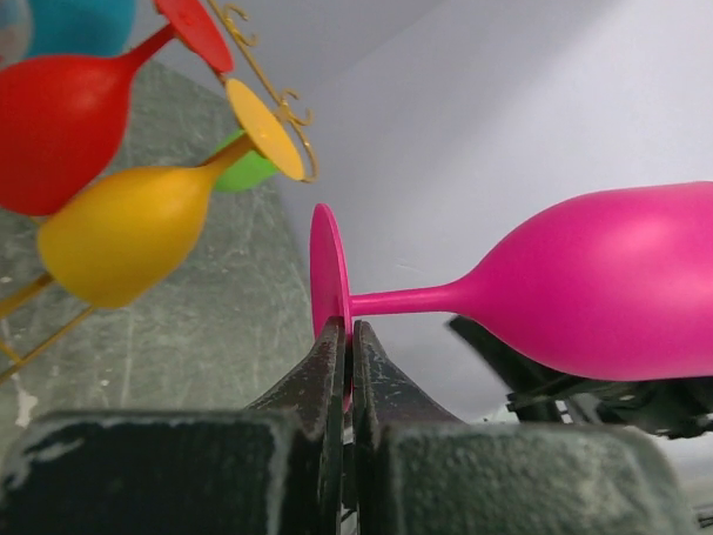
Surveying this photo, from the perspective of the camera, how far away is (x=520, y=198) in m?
0.853

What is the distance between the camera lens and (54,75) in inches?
10.42

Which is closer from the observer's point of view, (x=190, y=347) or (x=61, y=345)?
(x=61, y=345)

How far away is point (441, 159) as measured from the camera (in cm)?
92.1

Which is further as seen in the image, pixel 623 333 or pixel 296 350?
pixel 296 350

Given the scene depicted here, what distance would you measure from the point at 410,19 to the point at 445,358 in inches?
27.27

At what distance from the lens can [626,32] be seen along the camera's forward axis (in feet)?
2.587

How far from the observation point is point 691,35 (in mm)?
750

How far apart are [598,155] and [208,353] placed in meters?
0.724

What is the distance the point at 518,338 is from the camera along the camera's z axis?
0.578ft

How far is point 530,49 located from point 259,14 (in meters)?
0.503

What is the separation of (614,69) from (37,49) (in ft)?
2.766

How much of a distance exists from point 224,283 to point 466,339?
0.509m

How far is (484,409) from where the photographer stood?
33.80 inches

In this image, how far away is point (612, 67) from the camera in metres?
0.796

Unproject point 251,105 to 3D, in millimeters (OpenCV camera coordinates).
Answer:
(-67, -104, 293)

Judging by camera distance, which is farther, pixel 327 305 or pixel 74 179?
pixel 74 179

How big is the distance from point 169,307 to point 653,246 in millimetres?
585

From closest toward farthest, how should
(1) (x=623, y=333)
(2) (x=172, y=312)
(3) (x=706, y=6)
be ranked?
(1) (x=623, y=333) < (2) (x=172, y=312) < (3) (x=706, y=6)

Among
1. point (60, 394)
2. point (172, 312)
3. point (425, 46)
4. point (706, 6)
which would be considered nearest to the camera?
point (60, 394)

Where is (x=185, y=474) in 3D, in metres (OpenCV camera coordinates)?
(-0.012, 0.015, 0.033)

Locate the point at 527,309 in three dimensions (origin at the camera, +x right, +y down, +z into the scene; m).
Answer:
(0.062, 0.015, 0.167)

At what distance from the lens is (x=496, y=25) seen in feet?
2.905
